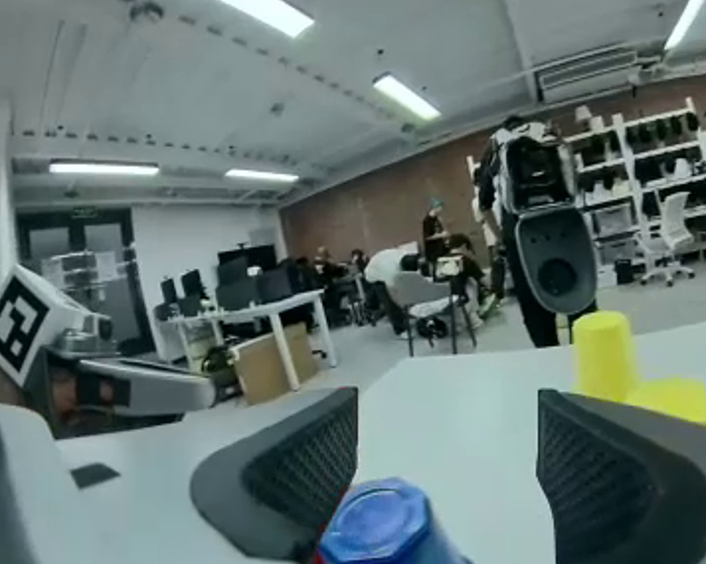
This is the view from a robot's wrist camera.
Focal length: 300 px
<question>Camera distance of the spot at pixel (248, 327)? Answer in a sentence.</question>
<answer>It's 13.0 ft away.</answer>
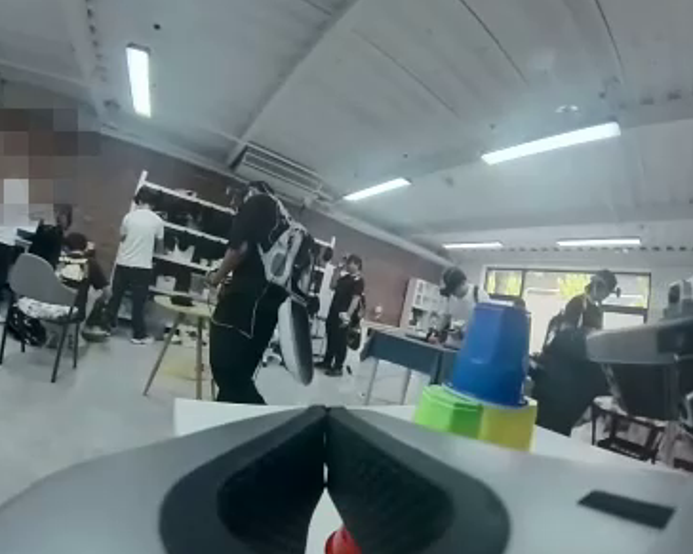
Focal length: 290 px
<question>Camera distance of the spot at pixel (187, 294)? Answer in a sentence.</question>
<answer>It's 11.2 ft away.</answer>
